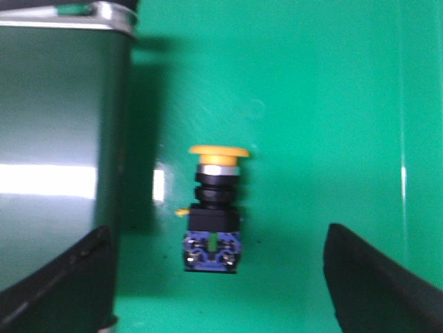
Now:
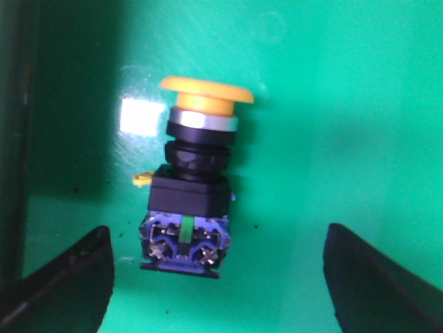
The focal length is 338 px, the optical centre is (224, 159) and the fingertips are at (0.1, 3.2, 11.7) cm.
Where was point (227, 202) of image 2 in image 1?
[238, 222]
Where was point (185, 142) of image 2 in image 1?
[208, 185]
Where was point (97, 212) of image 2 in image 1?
[148, 241]
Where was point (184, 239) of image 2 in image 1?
[211, 249]
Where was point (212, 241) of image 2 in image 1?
[230, 248]
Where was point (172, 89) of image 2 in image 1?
[197, 153]
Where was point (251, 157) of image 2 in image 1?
[251, 193]
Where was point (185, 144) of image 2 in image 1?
[208, 186]
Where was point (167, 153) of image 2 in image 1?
[197, 193]
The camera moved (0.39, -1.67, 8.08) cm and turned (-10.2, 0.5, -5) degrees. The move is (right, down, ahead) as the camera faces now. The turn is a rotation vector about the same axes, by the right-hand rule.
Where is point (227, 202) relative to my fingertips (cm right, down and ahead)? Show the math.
Match in image 1: (238, 222)
Lens distortion: small
Corrected for the turn = (238, 222) rotated by (10.2, -0.5, 5) degrees = (232, 162)
Shift in y = 162 - 202 = -40 px
Pixels from centre = 162 - 159 = 3 px
Depth = (focal length × move down - pixels from centre × move ahead) / shift = (338 × (-1.67) - 3 × 8.08) / (-40) = (-564.46 - 24.24) / (-40) = -588.7 / (-40) = 14.7 cm
Right of the camera = (x - centre x) × depth / focal length = (227 - 224) × 14.7 / 338 = 0.1 cm
Down from the camera = (y - centre y) × depth / focal length = (202 - 159) × 14.7 / 338 = 1.9 cm
From the fingertips = (right, down, depth) - fingertips = (0.1, 1.9, 14.7) - (0.1, 3.2, 11.7) = (0.0, -1.3, 3.0) cm
Would closing now pinch that exact spot? no
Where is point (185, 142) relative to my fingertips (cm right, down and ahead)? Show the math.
Match in image 1: (208, 185)
Lens distortion: small
Corrected for the turn = (208, 185) rotated by (10.2, -0.5, 5) degrees = (205, 123)
Shift in x = 205 - 185 = 20 px
Pixels from centre = 205 - 224 = -19 px
Depth = (focal length × move right - pixels from centre × move ahead) / shift = (338 × 0.39 - (-19) × 8.08) / 20 = (131.82 - (-153.52)) / 20 = 285.34 / 20 = 14.3 cm
Right of the camera = (x - centre x) × depth / focal length = (185 - 224) × 14.3 / 338 = -1.7 cm
Down from the camera = (y - centre y) × depth / focal length = (142 - 159) × 14.3 / 338 = -0.7 cm
From the fingertips = (right, down, depth) - fingertips = (-1.7, -0.7, 14.3) - (0.1, 3.2, 11.7) = (-1.8, -3.9, 2.6) cm
Would closing now pinch that exact spot? no
